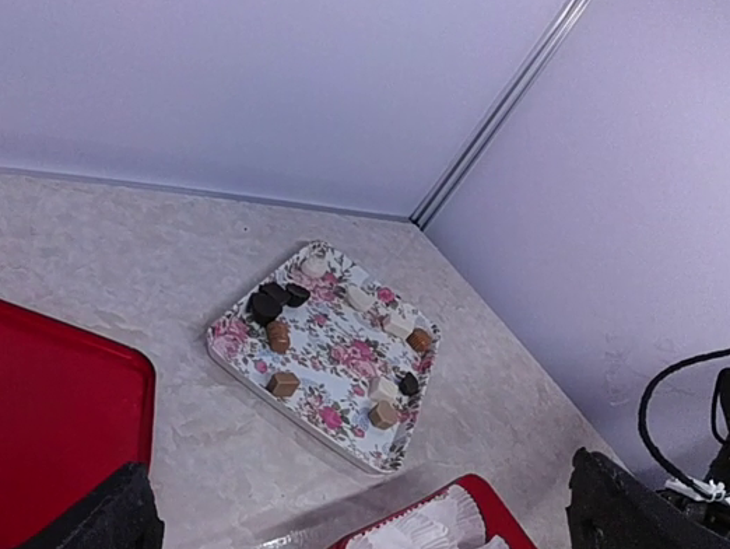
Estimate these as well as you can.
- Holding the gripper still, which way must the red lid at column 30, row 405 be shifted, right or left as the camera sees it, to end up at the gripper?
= right
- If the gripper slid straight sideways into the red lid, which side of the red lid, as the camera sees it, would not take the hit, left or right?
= left
